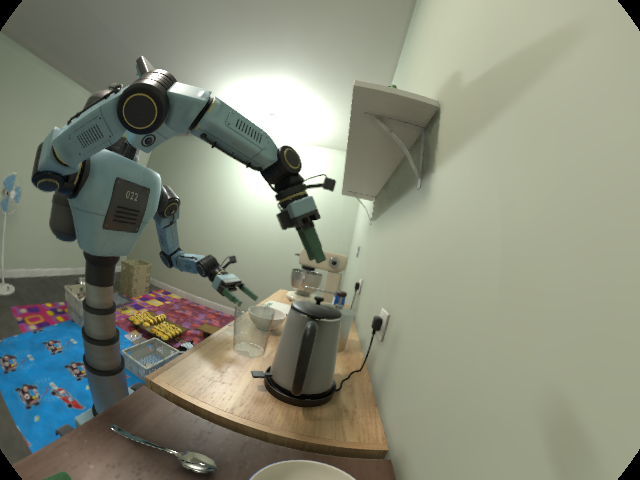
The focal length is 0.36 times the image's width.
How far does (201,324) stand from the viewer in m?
2.306

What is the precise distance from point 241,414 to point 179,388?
5.66 inches

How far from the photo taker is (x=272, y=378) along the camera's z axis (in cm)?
46.0

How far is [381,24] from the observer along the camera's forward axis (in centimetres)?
89.8

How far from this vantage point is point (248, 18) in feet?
3.119

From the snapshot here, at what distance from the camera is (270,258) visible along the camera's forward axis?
291.3 centimetres

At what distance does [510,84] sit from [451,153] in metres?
0.205

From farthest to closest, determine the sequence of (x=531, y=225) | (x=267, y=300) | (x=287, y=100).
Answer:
(x=287, y=100) → (x=267, y=300) → (x=531, y=225)

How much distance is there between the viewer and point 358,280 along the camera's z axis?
4.743ft

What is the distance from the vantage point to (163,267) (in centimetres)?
301.4

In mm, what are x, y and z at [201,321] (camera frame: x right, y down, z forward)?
(-1416, 974, 2386)

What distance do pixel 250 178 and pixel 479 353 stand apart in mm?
3170

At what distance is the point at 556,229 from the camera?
0.409 feet

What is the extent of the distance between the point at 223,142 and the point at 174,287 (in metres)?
3.453

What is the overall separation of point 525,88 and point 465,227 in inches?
8.74

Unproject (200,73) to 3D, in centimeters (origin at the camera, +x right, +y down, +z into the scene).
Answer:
(-111.6, -155.5, 155.2)

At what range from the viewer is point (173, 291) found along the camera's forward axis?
2967 mm

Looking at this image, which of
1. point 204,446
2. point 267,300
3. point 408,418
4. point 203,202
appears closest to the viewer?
point 204,446

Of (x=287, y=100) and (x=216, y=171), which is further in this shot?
(x=216, y=171)

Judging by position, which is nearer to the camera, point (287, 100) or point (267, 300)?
point (267, 300)

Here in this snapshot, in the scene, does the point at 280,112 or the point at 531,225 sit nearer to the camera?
the point at 531,225

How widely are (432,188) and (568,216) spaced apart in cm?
37.4

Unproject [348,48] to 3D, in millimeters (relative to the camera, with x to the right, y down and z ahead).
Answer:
(192, -1292, 1170)
